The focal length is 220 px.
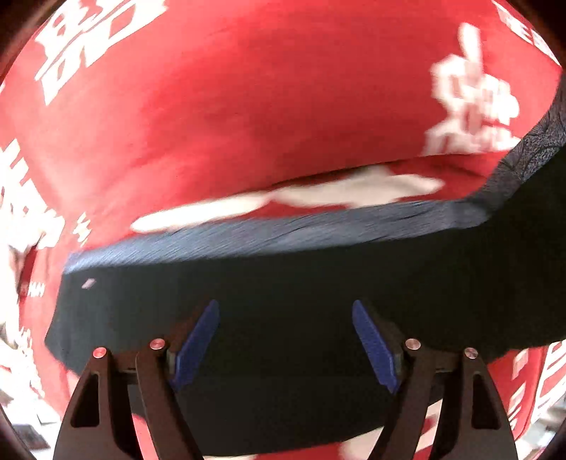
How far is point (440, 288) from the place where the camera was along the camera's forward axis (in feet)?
0.556

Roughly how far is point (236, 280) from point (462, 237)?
25.4 centimetres

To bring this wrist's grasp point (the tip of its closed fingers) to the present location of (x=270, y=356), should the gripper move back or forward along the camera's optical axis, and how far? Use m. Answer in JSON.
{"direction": "forward", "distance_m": 0.033}

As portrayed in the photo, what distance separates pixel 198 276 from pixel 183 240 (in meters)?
0.046

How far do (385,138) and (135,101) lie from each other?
237 mm

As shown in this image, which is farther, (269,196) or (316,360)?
(269,196)

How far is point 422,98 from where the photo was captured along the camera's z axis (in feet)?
0.462

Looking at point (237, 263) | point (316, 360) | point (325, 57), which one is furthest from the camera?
point (237, 263)

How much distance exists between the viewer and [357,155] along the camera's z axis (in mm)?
190

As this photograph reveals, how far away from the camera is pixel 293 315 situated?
17.7cm

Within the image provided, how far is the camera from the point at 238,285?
194 millimetres

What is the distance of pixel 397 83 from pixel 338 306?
20.6 centimetres

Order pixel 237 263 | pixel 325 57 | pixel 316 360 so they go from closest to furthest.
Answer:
pixel 325 57, pixel 316 360, pixel 237 263

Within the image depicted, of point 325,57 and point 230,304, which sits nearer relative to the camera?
point 325,57

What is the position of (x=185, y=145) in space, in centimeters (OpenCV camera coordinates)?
(-9.3, -8.7, 17.4)

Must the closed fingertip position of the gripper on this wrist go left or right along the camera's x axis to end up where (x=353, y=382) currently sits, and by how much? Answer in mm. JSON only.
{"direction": "right", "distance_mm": 58}

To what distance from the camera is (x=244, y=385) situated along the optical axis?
0.504 feet

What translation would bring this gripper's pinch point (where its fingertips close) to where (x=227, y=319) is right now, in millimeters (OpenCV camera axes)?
(-51, 39, 50)

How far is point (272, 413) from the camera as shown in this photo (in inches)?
5.52

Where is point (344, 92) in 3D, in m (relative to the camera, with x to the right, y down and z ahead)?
(0.050, -0.120, 0.144)

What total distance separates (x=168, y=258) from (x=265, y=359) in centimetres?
14.7

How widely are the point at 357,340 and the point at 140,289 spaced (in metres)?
0.234

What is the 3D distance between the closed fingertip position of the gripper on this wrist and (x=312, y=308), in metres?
0.059

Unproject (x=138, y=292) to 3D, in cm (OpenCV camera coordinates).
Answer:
(-17.0, 6.3, 20.5)

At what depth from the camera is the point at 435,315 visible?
0.527 feet

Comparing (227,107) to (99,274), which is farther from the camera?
(99,274)

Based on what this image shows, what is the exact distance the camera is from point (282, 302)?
0.182 meters
